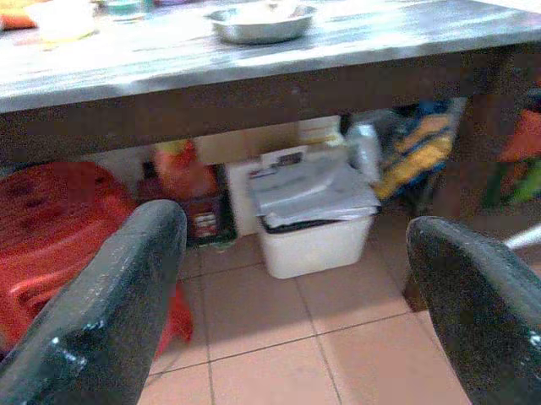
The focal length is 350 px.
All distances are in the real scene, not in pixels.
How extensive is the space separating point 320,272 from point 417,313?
0.29 meters

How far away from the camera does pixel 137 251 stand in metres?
0.07

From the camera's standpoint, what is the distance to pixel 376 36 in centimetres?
43.7

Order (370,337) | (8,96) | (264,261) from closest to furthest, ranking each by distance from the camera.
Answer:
(8,96)
(370,337)
(264,261)

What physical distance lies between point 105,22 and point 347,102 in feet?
1.67

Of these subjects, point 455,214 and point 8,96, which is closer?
point 8,96

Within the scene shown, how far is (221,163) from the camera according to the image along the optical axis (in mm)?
1015

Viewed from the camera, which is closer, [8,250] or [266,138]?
[8,250]

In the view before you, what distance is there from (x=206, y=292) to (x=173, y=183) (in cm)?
34.0

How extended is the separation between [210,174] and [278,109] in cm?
65.2

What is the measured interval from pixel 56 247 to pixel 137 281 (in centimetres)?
58.7

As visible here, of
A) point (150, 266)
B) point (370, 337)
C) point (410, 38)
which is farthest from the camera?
point (370, 337)

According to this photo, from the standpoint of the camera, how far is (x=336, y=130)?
110.3 cm

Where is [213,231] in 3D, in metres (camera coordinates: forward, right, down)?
(1.167, -0.208, 0.103)

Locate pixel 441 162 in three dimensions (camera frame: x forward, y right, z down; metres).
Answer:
(0.886, 0.436, -0.102)

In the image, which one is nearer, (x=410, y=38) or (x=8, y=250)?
(x=410, y=38)

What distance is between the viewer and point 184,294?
101.7 centimetres

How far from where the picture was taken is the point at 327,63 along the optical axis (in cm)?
39.6

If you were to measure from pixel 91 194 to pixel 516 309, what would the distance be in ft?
2.33

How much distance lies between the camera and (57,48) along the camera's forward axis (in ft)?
1.67

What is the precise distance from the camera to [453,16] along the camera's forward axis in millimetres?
495

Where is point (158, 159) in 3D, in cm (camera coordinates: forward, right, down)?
(100.9, -34.4, -12.6)

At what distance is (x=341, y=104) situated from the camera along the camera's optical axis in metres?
0.46
